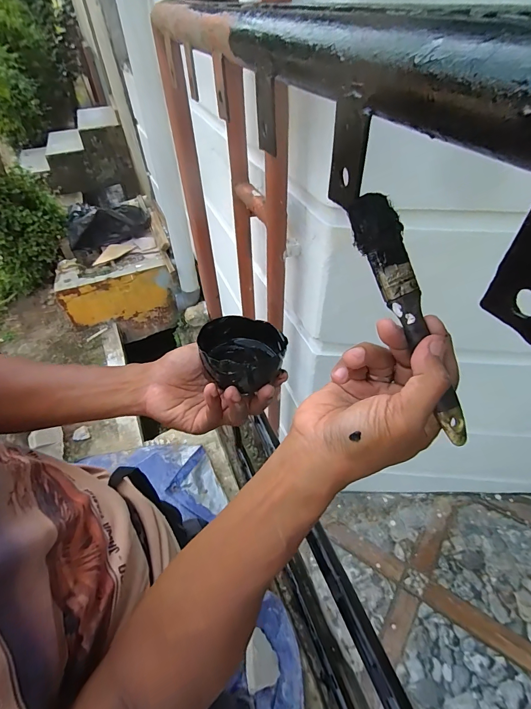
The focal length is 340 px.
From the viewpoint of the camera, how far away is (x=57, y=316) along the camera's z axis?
2244 millimetres

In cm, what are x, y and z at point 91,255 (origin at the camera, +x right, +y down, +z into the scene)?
(-109.3, -61.7, 215.4)

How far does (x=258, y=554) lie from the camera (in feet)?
0.77

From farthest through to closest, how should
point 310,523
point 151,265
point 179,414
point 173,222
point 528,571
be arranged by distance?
1. point 173,222
2. point 151,265
3. point 528,571
4. point 179,414
5. point 310,523

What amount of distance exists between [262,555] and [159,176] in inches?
93.62

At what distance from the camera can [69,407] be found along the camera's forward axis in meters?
0.35

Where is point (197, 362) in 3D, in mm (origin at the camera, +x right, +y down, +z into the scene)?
(-70, 9, 355)

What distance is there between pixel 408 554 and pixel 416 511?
143 millimetres

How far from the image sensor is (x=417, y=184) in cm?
51.5

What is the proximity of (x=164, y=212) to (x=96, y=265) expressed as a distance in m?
0.56

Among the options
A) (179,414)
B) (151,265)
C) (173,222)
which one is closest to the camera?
(179,414)

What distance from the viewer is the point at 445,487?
1216 mm

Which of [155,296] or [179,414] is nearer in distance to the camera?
[179,414]

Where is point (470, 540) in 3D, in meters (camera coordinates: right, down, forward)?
(0.679, 0.617, 1.138)

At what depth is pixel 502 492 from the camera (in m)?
1.20

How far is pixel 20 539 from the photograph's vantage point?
248 mm

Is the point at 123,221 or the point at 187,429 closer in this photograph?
the point at 187,429

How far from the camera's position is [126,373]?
1.167ft

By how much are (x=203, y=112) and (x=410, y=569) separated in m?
1.52

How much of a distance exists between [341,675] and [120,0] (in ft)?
7.82

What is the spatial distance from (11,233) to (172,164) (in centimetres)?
103.6

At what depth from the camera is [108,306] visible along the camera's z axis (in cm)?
204.8

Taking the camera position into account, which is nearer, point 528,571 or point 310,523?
point 310,523
